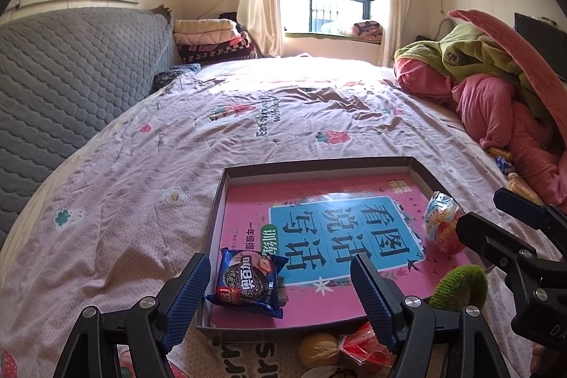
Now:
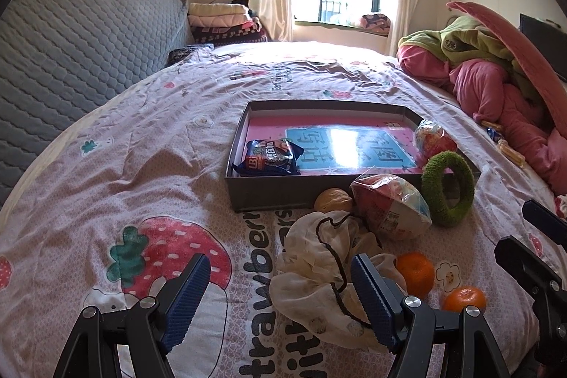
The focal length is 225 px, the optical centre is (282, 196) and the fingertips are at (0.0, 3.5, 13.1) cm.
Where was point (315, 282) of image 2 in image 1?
out of view
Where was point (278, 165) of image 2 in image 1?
[256, 300]
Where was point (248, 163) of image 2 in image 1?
[220, 296]
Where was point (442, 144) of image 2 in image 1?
[457, 237]
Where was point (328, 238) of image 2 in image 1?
out of view
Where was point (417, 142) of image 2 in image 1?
[429, 227]
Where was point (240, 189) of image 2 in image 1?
[213, 334]
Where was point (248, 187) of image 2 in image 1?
[221, 334]
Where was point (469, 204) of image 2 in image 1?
[481, 305]
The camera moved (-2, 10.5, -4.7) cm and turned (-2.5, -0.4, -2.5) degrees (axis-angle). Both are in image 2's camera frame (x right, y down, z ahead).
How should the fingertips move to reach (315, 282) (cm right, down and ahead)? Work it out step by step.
Same point in image 1: out of view, so can't triangulate
Estimated depth ≈ 12.2 cm
Right of the camera ≈ 1.9 cm
Down from the camera ≈ 4.9 cm
Offset = (right, down, depth) - fingertips = (1.9, 4.9, 12.2) - (0.0, 3.5, 13.1) = (1.9, 1.4, -0.9) cm
Between the fingers? maybe
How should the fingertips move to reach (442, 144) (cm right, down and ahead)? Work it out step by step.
Same point in image 1: (457, 237)
Lens distortion: too large to triangulate
Estimated depth ≈ 22.4 cm
Right of the camera ≈ 20.0 cm
Down from the camera ≈ -6.5 cm
Offset = (right, down, depth) - fingertips = (20.0, -6.5, 22.4) - (0.0, 3.5, 13.1) = (20.0, -10.0, 9.3) cm
Between the fingers? no
